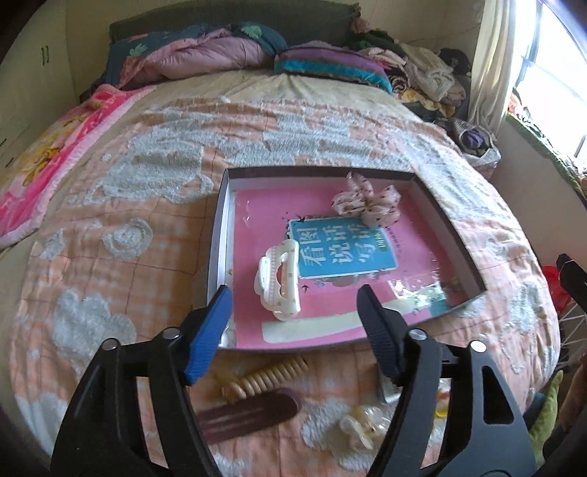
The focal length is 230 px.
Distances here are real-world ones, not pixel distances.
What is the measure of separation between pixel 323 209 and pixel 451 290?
203mm

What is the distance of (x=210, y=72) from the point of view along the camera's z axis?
0.873 meters

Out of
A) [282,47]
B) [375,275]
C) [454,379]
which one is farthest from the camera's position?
[282,47]

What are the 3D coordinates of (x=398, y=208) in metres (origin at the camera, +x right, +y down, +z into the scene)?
(0.159, -0.038, 0.314)

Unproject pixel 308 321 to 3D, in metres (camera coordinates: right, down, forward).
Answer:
(0.015, 0.082, 0.200)

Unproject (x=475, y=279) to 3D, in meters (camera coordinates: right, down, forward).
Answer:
(0.230, 0.058, 0.211)

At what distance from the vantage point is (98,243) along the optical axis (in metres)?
0.221

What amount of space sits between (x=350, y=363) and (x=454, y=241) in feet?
0.705

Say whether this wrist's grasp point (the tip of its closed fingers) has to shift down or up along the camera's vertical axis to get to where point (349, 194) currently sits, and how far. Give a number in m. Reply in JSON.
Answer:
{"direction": "up", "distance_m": 0.085}

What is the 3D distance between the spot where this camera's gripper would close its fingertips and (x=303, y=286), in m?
0.095

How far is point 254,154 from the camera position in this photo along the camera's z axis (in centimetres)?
36.7

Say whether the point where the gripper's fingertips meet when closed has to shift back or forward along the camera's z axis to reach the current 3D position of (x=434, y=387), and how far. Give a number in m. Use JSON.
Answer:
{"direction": "back", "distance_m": 0.086}

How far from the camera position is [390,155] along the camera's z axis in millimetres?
433

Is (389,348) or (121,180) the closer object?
(389,348)

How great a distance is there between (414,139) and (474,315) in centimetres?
49.8

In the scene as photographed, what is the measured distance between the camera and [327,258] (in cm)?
24.6

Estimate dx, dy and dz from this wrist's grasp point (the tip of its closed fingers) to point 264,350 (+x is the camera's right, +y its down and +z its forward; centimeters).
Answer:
(-2.0, 5.1, 1.9)

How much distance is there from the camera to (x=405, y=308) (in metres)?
0.213

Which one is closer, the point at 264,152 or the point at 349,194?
the point at 349,194

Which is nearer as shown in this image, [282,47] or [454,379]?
[454,379]

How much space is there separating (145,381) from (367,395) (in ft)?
0.661

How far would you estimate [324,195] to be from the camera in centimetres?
31.3

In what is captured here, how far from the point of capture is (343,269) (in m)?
0.240

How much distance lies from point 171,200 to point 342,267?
0.795ft

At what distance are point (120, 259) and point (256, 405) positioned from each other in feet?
0.723

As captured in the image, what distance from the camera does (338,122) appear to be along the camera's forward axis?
511mm

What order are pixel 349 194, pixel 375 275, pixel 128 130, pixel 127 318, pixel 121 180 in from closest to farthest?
pixel 127 318 < pixel 375 275 < pixel 349 194 < pixel 121 180 < pixel 128 130
